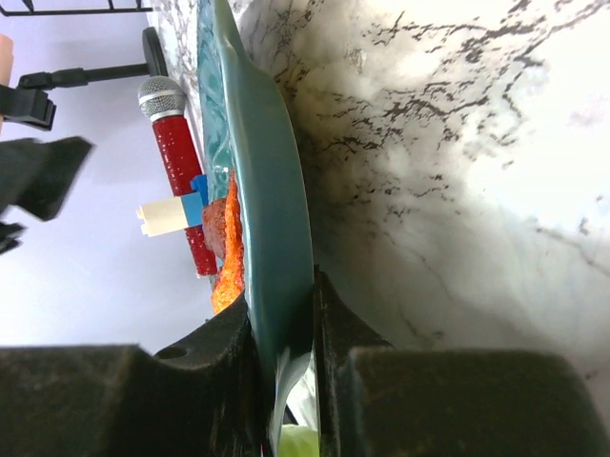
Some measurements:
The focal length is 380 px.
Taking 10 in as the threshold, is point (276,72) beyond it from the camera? No
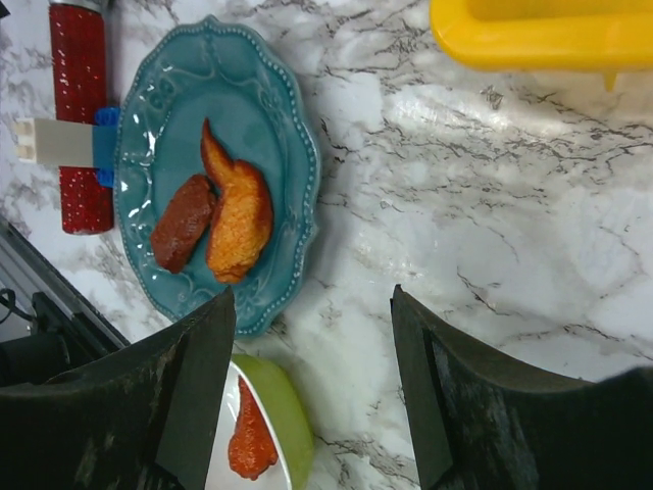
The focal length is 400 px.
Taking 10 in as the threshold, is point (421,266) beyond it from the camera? No
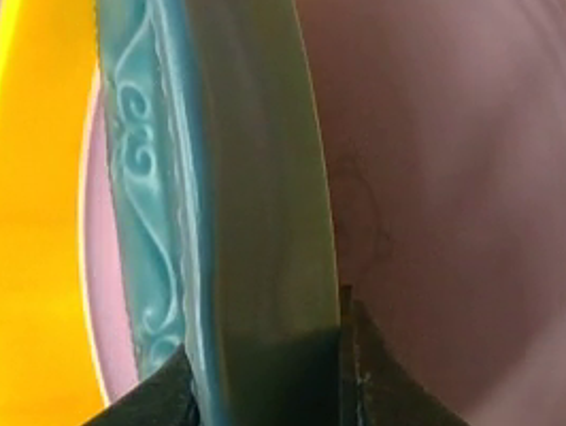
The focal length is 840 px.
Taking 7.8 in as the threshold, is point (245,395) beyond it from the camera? No
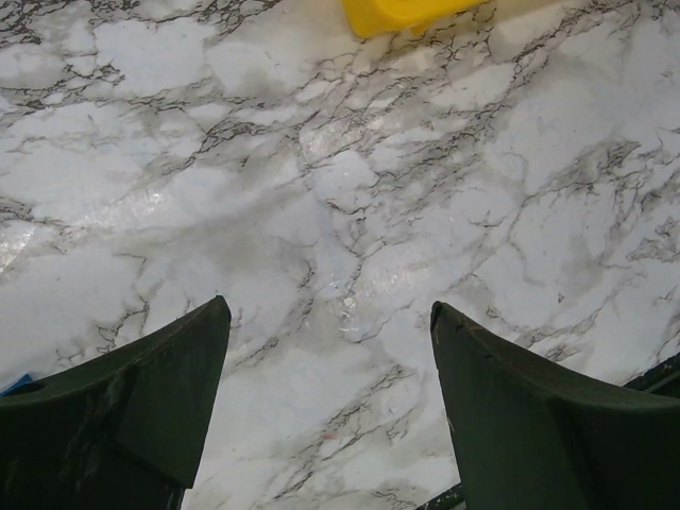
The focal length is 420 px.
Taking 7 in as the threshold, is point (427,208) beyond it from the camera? Yes
